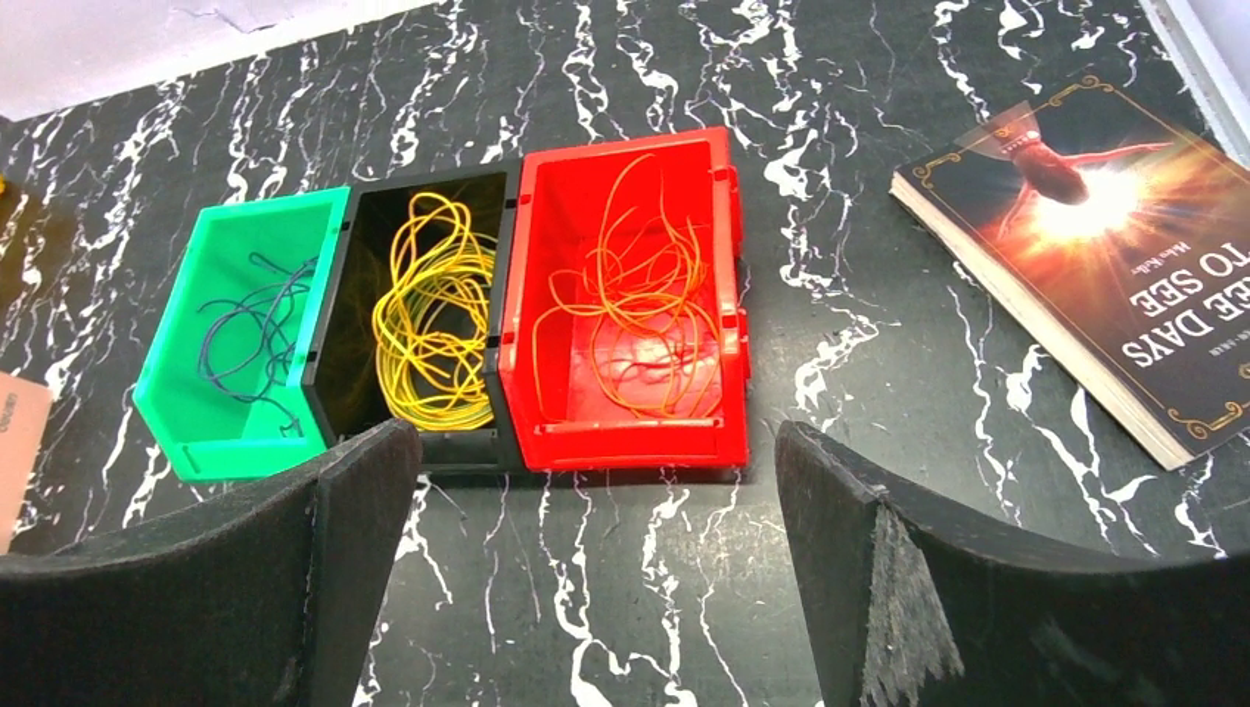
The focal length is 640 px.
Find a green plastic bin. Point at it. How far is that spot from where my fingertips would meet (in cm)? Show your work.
Where the fingertips would meet: pixel (592, 436), depth ≈ 14.9 cm
Green plastic bin: pixel (263, 242), depth ≈ 45.0 cm
Ahead = object depth - fingertip depth = 45.0 - 14.9 = 30.1 cm
Right of the fingertips ≈ -25.0 cm
Down from the fingertips ≈ -10.1 cm
Straight-line distance = √(ahead² + right² + down²) = √(30.1² + (-25.0)² + (-10.1)²) = 40.4 cm
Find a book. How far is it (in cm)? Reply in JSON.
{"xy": [1082, 202], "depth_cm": 35.2}
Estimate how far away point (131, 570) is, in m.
0.06
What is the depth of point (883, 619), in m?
0.09
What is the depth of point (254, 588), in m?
0.08
